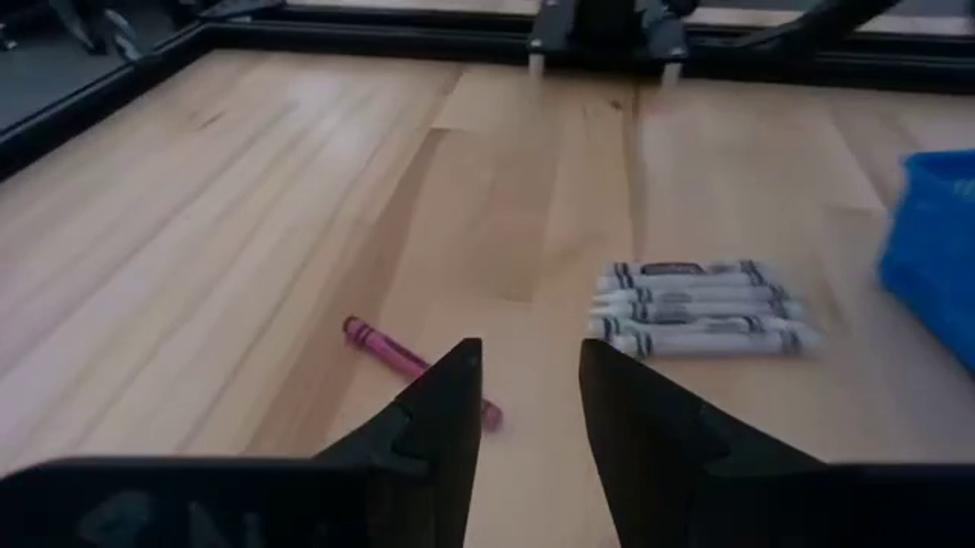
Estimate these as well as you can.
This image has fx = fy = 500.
Which object has less sideways clearance from the picture's right border, the silvery grey crayon at pixel [675, 312] or the magenta crayon at pixel [370, 340]? Answer: The silvery grey crayon
If you push the magenta crayon at pixel [370, 340] sideways from its right side, as seen from the camera, does it move toward the gripper or away from the gripper? Answer: Away from the gripper
